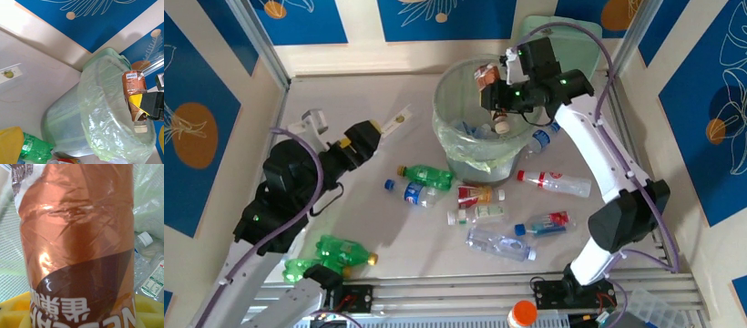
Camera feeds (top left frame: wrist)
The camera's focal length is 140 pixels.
Operator: How far is the brown-labelled bottle seen at <134, 87> from where the picture was taken in inches? Answer in JSON.
Robot: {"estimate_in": 13.8}
Operator: Let me know the depth of the white strip seen at <0, 76>. I need it in inches. Answer in JSON.
Robot: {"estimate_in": 15.3}
Operator: Range to the surface at <117, 149> in inches? Answer in JSON.
Robot: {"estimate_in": 10.3}
Operator: I need to know: is the surface at <43, 46> over 13 inches from the camera? Answer in JSON.
Robot: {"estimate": true}
